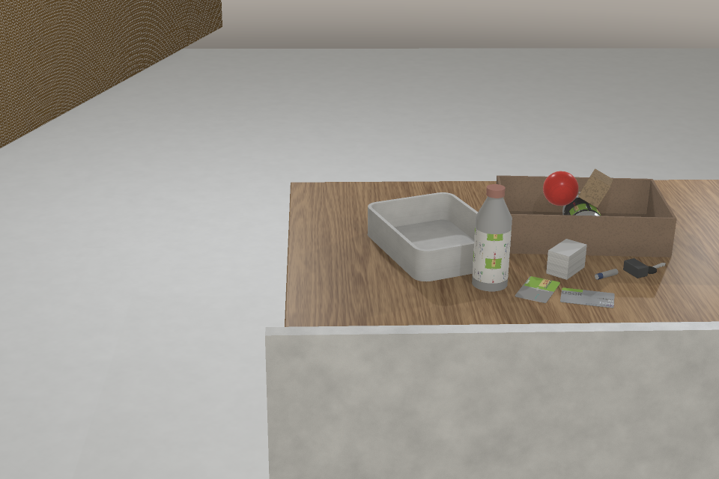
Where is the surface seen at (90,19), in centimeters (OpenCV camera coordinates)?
(-131.3, -107.2, 525.0)

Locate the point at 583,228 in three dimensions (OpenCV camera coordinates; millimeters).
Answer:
(398, -19, 1908)

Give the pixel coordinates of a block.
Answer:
(636,268)

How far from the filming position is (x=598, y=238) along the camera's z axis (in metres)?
1.915

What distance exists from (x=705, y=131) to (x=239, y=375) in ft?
9.595

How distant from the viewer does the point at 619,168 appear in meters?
4.490

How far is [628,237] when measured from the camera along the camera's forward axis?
1.912 meters

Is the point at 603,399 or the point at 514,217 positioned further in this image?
the point at 514,217

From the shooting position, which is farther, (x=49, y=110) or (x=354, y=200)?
(x=49, y=110)

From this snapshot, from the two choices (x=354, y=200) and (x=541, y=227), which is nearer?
(x=541, y=227)

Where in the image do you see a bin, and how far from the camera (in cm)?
(426, 232), 200.9 cm

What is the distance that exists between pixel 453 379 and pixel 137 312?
216.6cm

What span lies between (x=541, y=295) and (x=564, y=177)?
291mm

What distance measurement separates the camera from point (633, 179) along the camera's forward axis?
207.4cm

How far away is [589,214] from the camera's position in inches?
76.03

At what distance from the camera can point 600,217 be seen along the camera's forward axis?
189.9 cm

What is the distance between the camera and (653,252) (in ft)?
6.306

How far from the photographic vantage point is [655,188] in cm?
203.3

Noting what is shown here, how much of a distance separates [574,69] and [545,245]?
422.4cm
